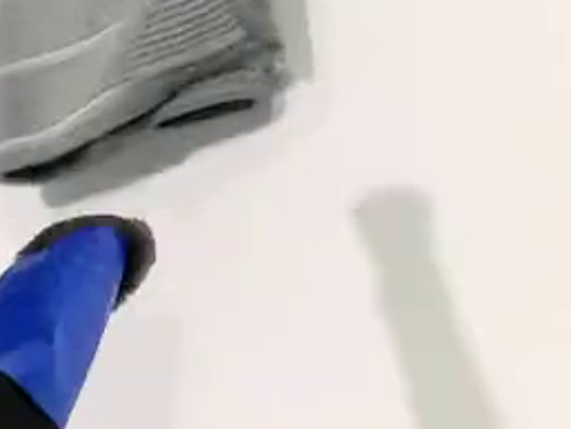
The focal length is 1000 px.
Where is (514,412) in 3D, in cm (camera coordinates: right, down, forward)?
(4.4, 3.8, 20.6)

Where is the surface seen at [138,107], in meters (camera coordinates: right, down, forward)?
(-0.038, -0.028, 0.259)

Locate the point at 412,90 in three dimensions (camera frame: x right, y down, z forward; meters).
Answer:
(0.028, -0.028, 0.224)

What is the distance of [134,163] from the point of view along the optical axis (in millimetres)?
276

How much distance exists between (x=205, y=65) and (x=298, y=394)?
82 millimetres

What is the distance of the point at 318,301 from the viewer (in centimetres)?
23.6

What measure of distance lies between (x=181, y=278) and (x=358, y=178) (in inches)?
2.33

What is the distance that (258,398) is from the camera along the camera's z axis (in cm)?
24.4

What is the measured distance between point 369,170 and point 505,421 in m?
0.060

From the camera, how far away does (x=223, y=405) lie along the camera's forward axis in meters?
0.251

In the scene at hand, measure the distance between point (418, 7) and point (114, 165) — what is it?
0.334ft

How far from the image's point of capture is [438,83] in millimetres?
220

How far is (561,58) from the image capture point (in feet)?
0.669

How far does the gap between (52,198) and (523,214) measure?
14.6 centimetres

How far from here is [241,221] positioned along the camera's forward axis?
0.251m

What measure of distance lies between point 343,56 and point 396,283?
0.178 feet

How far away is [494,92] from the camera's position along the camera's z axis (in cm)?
21.2

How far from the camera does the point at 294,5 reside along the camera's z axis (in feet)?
0.805
